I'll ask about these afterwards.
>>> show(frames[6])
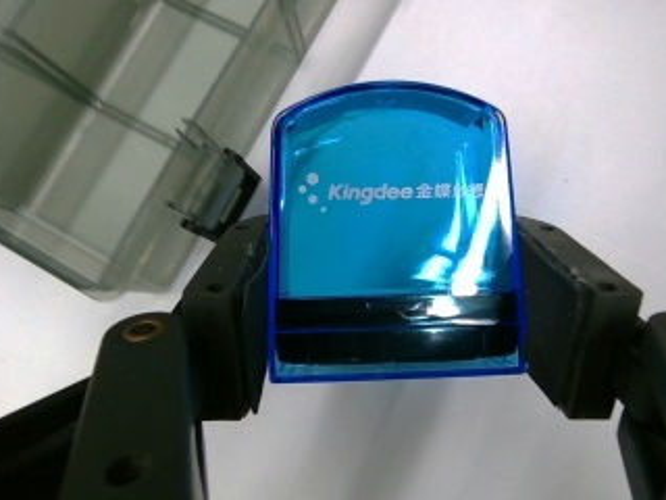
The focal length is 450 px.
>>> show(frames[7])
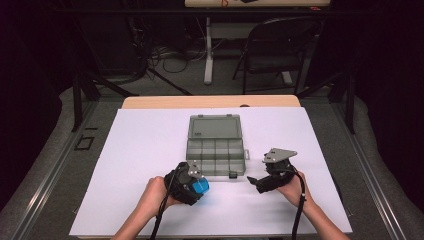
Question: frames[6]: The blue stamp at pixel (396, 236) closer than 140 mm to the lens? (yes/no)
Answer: yes

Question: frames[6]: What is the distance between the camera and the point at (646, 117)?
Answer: roughly 149 mm

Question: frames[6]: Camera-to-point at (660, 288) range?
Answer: roughly 140 mm

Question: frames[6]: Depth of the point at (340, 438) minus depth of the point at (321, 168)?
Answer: roughly 61 mm

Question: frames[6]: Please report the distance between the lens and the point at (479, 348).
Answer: roughly 80 mm

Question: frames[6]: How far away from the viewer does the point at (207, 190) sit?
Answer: roughly 129 mm

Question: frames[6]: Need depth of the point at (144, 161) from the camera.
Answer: roughly 166 mm

